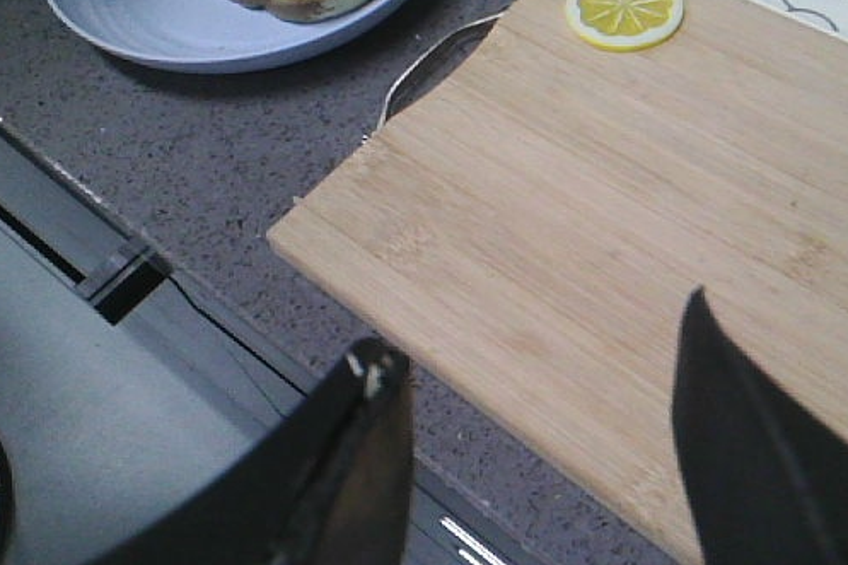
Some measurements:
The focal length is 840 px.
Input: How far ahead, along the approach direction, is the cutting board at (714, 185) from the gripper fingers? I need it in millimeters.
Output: 232 mm
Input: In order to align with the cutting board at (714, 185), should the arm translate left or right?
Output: right
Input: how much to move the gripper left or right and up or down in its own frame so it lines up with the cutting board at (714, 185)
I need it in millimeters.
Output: right 77 mm, down 63 mm
